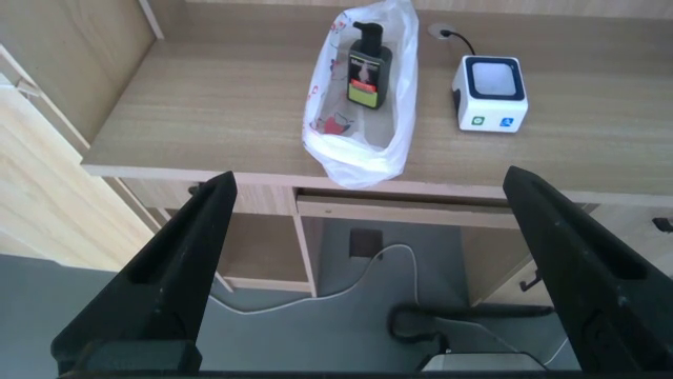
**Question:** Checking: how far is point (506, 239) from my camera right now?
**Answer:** Around 0.878 metres.

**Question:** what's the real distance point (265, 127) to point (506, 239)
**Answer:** I'd say 0.663 metres.

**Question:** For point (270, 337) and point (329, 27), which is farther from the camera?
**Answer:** The more distant is point (270, 337).

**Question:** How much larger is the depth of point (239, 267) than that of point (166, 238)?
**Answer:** Looks like 0.966 metres.

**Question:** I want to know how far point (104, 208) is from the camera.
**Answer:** 0.738 metres from the camera.

